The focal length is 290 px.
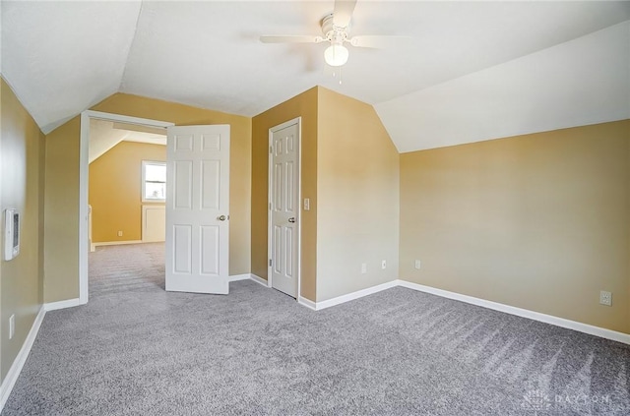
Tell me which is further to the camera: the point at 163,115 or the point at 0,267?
the point at 163,115

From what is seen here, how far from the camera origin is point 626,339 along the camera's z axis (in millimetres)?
2400

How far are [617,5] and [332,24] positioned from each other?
177cm

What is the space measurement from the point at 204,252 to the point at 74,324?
1372mm

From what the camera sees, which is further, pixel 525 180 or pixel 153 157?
pixel 153 157

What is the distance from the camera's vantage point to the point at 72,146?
3078 mm

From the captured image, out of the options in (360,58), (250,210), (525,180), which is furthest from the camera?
(250,210)

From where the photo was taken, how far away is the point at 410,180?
4.02m

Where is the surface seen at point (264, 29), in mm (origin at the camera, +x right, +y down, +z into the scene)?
(-367, -1298, 2113)

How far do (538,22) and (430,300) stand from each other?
278 centimetres

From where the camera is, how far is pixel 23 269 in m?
2.12

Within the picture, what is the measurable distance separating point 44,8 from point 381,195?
3.37 metres

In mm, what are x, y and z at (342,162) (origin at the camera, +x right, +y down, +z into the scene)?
(311, -520, 3350)

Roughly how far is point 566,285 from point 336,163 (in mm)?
2516

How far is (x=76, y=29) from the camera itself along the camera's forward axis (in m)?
1.64

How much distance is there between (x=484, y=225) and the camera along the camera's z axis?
3.31 meters

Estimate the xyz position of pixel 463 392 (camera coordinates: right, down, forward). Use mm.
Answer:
(888, 1110, 1749)

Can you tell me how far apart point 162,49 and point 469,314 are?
3767mm

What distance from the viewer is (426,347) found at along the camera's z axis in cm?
229

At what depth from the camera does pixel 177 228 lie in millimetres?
3688

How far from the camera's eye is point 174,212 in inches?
146

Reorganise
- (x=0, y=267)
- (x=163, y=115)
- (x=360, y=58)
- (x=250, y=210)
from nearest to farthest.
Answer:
(x=0, y=267) → (x=360, y=58) → (x=163, y=115) → (x=250, y=210)

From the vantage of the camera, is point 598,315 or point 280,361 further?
point 598,315
